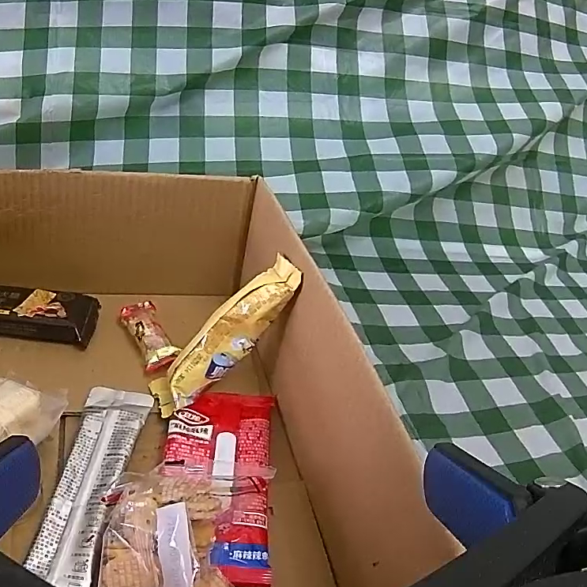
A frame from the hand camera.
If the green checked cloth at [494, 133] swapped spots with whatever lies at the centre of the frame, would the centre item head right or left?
Right

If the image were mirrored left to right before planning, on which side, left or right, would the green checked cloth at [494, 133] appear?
Left

